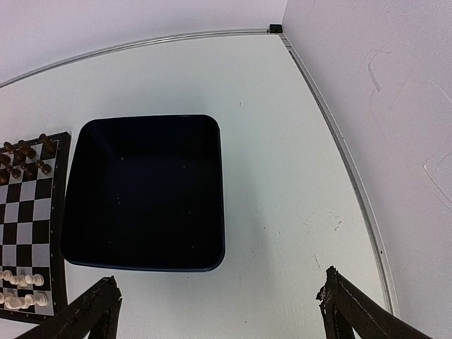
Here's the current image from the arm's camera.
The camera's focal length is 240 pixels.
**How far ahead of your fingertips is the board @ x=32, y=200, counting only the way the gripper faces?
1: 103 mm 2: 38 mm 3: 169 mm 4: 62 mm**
3

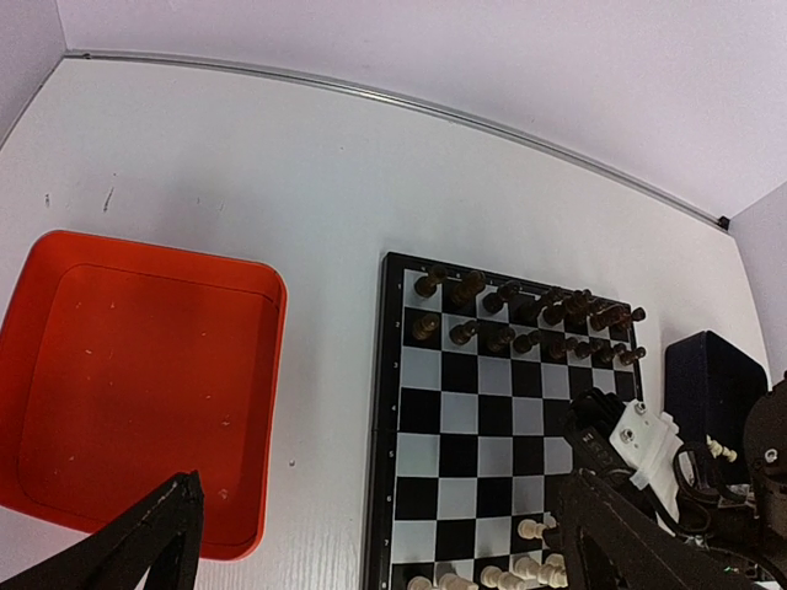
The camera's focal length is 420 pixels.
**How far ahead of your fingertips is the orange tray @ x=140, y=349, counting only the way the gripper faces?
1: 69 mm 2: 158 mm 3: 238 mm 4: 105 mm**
2

